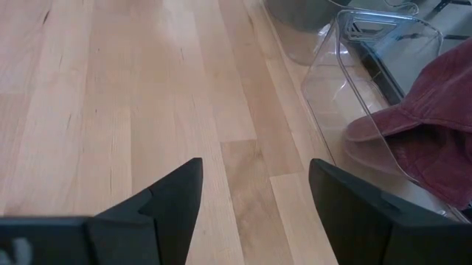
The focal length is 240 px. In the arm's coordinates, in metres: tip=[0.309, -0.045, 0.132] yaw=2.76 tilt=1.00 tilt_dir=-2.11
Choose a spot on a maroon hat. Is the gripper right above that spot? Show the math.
Maroon hat: at (425, 144)
Spot straight below the gripper: (209, 239)
Error right in the picture ≈ 0.156 m
Error up in the picture ≈ 0.058 m
Picture right, in the arm's axes = (cos(yaw), sin(yaw)) = (cos(2.76), sin(2.76)) = (-0.928, 0.372)
Picture up, in the arm's axes = (-sin(yaw), cos(yaw)) = (-0.372, -0.928)
Move = error right · picture right + error up · picture up = 0.156 · (-0.928, 0.372) + 0.058 · (-0.372, -0.928) = (-0.166, 0.004) m
New position = tip + move = (0.309, -0.045) + (-0.166, 0.004) = (0.143, -0.041) m
Length of the move = √((-0.166)² + 0.004²) = 0.166 m
Lined up (within 0.02 m)? 0.166 ≥ 0.02, so no
